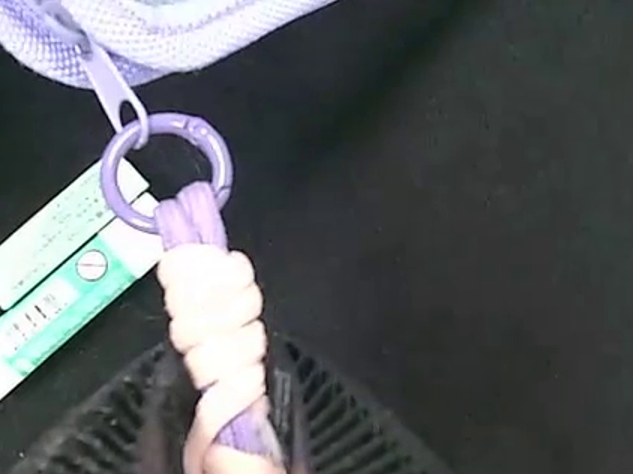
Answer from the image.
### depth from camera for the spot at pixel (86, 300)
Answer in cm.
About 21.8cm from the camera.

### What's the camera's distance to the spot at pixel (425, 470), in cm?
Close to 9.5cm.

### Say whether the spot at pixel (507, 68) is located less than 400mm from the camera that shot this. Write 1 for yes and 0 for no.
1

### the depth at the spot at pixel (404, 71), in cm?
25.9cm or so.

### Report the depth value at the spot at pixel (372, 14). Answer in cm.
About 25.4cm.

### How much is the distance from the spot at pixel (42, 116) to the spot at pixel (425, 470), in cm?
It comes to 18.0cm.

